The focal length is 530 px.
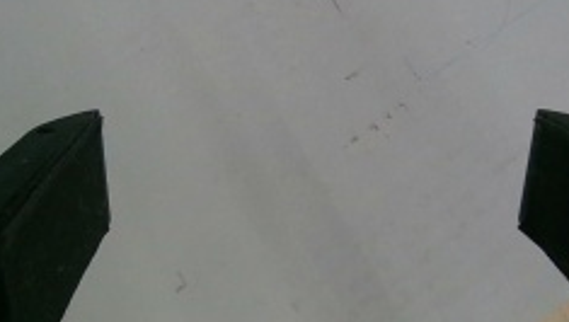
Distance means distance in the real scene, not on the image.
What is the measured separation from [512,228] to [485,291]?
33 millimetres

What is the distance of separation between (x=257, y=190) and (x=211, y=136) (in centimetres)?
3.4

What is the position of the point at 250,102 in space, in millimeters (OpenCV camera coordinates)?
(-17, -29, 259)

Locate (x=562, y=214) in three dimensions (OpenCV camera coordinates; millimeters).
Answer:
(47, 9, 91)

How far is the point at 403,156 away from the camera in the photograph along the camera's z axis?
0.261 m

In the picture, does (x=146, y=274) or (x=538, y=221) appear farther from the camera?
(x=146, y=274)

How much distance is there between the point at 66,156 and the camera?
7.9 centimetres

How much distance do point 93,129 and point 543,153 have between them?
0.079 metres

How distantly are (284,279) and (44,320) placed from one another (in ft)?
0.606

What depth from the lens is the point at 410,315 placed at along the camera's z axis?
0.835ft

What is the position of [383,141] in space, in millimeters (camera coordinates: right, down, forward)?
(48, -10, 261)

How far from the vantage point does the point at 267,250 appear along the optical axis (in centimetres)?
25.4

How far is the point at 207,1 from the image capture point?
0.860ft

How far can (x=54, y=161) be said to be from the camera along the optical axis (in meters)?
0.077

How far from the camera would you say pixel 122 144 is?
0.254m

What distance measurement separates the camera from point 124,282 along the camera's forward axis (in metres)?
0.249

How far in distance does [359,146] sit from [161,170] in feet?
0.319

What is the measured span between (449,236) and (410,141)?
48mm

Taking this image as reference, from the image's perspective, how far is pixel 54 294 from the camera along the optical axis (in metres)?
0.077

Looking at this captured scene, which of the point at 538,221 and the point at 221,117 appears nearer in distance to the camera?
the point at 538,221
